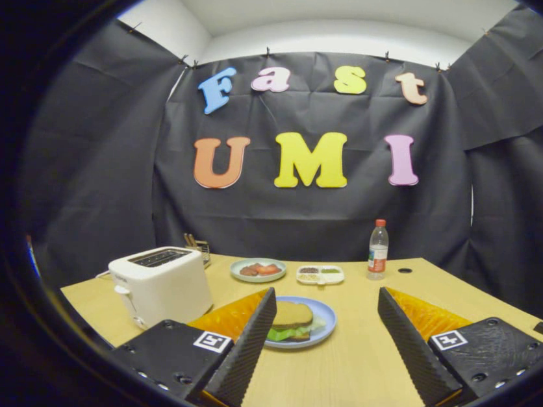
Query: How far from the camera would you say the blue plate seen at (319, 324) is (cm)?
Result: Approximately 34.6 centimeters
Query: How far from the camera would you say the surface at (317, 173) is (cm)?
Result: Approximately 101.2 centimeters
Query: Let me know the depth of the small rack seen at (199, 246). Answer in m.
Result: Approximately 0.740 meters
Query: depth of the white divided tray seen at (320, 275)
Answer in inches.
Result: Approximately 25.6 inches
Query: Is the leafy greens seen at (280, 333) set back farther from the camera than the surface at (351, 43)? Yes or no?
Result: No
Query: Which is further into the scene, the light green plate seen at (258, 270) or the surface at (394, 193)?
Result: The surface at (394, 193)
